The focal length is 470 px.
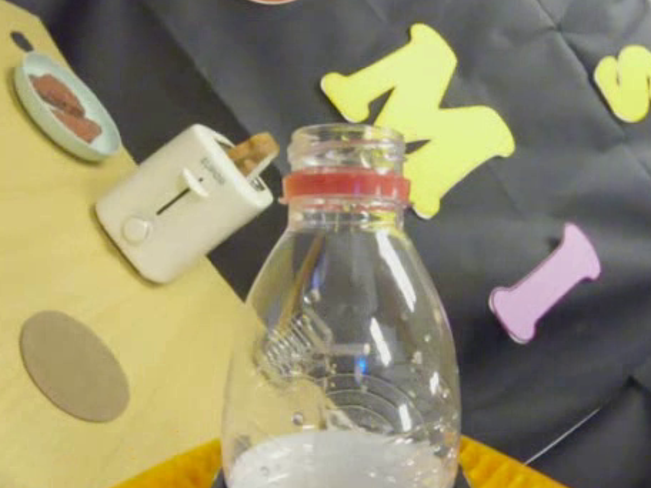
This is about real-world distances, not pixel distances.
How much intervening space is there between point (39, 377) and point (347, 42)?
79.0cm

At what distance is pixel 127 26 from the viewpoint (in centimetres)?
71.6

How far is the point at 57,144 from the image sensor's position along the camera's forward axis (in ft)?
1.691

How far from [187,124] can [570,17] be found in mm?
899

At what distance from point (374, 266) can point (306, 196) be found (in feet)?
0.077

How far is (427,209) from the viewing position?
859 mm

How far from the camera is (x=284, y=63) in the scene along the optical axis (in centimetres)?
77.9

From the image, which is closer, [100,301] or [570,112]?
[100,301]

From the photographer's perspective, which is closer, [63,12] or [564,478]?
[63,12]

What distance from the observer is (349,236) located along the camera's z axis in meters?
0.103

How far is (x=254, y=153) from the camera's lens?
0.518m

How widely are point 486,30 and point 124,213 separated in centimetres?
81.8

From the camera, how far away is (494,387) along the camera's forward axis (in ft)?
3.099

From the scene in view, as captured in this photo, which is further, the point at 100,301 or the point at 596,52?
the point at 596,52

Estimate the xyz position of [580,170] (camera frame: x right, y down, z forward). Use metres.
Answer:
(0.561, -0.190, 0.916)

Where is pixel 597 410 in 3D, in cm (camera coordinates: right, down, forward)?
(68.6, 48.0, 96.9)

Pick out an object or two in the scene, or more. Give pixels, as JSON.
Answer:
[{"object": "clear thin-walled plastic bottle", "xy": [340, 395]}]

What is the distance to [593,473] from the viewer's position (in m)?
0.830
